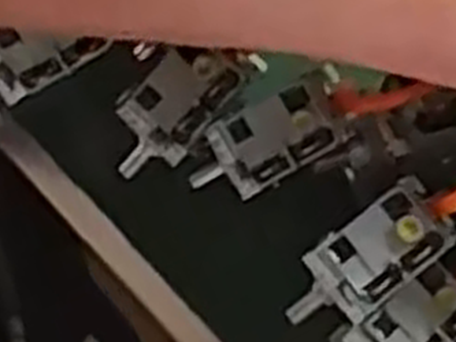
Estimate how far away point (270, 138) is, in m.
0.321
